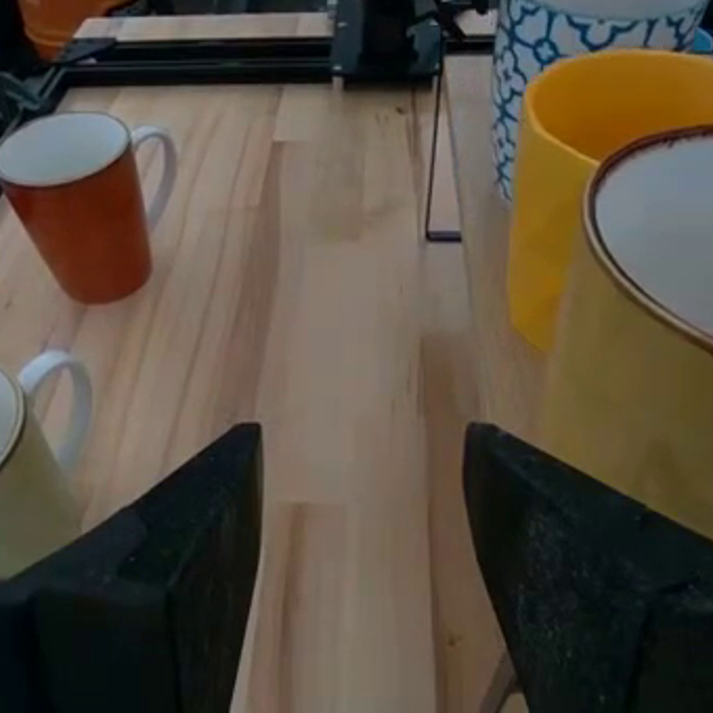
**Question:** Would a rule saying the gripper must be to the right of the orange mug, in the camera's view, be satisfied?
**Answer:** yes

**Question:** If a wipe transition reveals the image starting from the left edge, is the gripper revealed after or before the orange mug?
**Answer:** after

